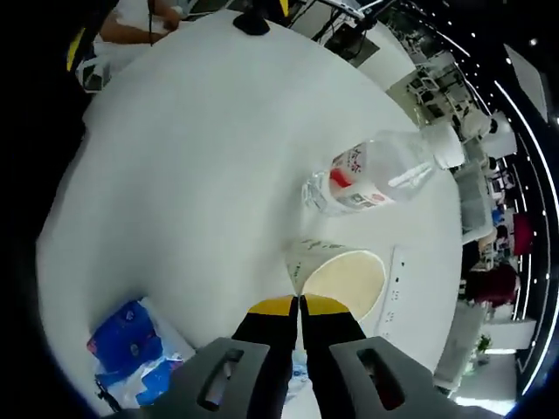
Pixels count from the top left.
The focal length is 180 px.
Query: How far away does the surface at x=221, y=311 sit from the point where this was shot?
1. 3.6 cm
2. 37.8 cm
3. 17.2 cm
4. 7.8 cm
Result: 3. 17.2 cm
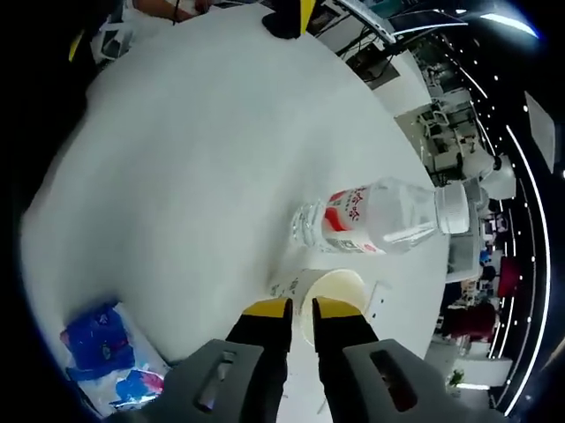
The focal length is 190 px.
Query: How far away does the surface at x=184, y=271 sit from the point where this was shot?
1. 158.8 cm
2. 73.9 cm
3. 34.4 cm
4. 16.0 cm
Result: 4. 16.0 cm
